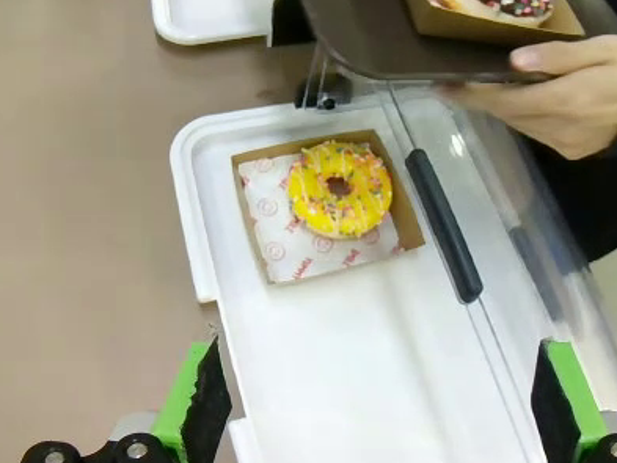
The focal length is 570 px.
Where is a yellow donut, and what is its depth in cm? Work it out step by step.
Location: (338, 184)
Edges: (288, 189), (391, 189)
Size in the image = 391 − 288 = 103 px
True size ≈ 9.2 cm
Distance from the camera = focal length × true size / size in the image = 570 × 9.2 / 103 = 50.9 cm
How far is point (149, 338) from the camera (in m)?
0.435
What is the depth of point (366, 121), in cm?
56.8
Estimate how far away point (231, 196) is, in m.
0.505
